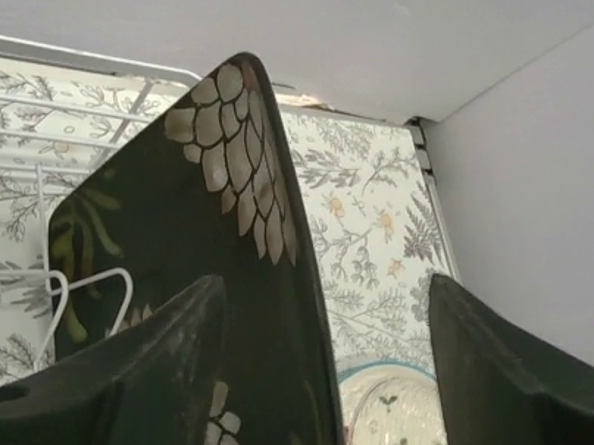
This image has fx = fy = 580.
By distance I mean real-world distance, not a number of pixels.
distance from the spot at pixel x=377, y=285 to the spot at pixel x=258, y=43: 22.1 cm
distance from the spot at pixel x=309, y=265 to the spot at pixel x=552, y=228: 42.3 cm
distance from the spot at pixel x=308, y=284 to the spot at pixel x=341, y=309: 29.3 cm
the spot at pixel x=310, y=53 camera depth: 48.0 cm
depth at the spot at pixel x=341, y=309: 46.1 cm
